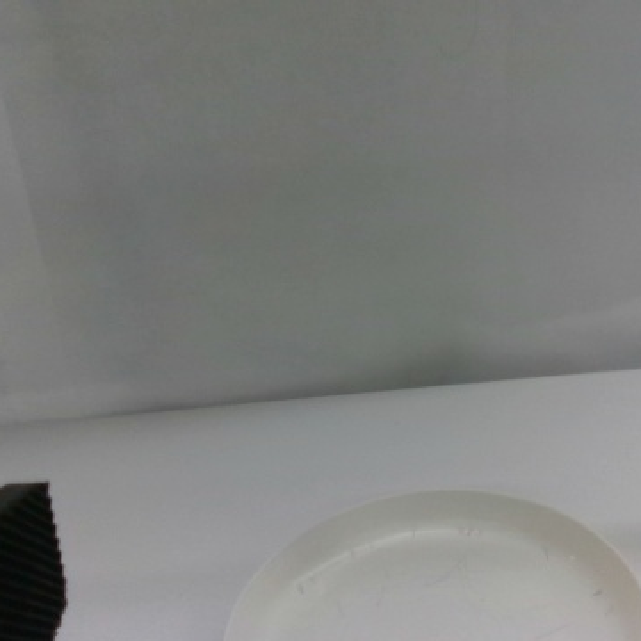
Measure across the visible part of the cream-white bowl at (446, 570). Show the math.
Actual span ~ 17.1 cm
Edge pixels: (264, 566), (627, 566)
Apparent span = 627 - 264 = 363 px
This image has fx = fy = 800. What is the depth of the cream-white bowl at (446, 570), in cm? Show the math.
Depth = focal length * actual span / apparent span = 800 * 17.1 / 363 = 37.7 cm
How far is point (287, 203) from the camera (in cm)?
57.4
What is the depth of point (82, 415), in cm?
64.0
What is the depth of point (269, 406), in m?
0.610
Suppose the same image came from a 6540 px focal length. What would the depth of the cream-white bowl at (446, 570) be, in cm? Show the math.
Depth = focal length * actual span / apparent span = 6540 * 17.1 / 363 = 308.1 cm
